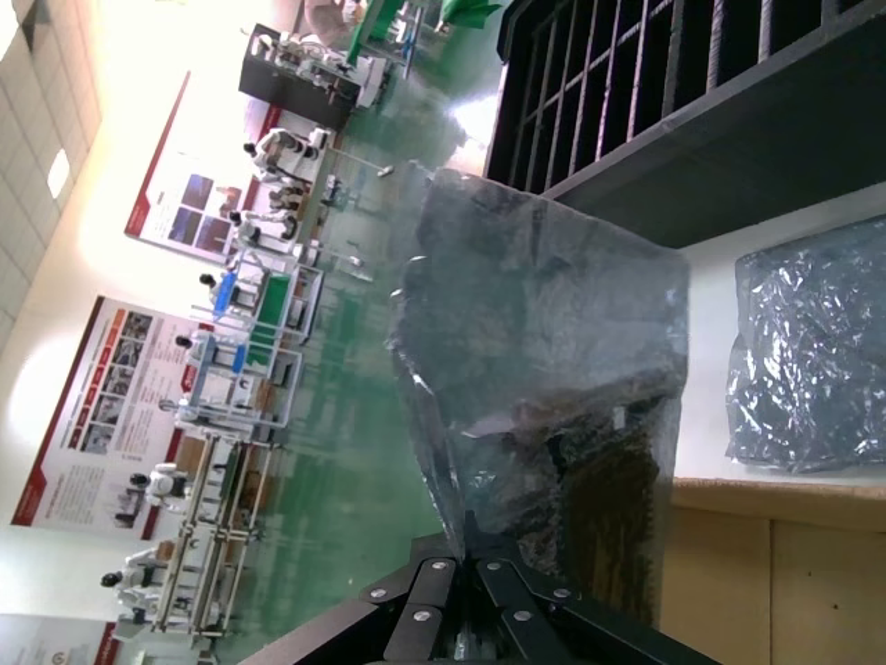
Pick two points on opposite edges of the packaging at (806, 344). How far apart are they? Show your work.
Actual size: about 17.4 cm
Endpoints: (806, 238), (806, 471)
Apparent size = 471 - 238 = 233 px
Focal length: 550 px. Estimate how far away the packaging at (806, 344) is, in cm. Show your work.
Depth = focal length * actual size / apparent size = 550 * 17.4 / 233 = 41.1 cm
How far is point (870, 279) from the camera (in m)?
0.36
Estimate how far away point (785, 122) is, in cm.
33.4
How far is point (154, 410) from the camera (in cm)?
630.3
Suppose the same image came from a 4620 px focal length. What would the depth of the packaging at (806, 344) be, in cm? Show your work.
Depth = focal length * actual size / apparent size = 4620 * 17.4 / 233 = 345.0 cm
